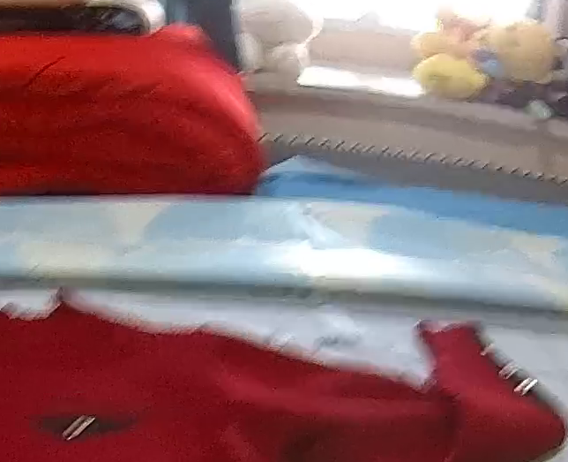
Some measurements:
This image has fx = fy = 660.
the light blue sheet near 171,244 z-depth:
33 inches
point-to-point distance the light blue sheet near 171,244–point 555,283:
20 inches
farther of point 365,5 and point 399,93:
Point 365,5
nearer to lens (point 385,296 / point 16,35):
Point 385,296
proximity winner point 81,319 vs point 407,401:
Point 407,401
